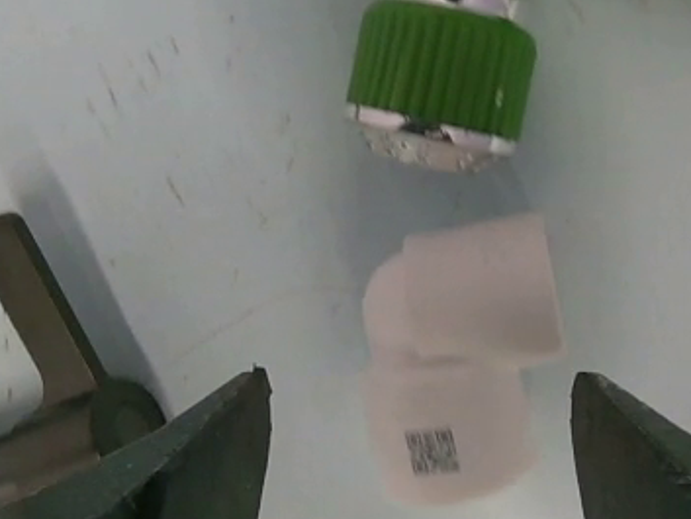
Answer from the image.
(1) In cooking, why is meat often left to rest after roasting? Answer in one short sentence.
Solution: Resting helps the meat keep more of its juices when it is cut.
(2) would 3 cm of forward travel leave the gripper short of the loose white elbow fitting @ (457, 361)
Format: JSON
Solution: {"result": false}
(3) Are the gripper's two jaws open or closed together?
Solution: Open, spread apart
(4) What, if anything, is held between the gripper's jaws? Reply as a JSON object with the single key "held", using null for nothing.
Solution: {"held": null}
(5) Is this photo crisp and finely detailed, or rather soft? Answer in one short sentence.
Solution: The photo is rather soft, with little fine detail.
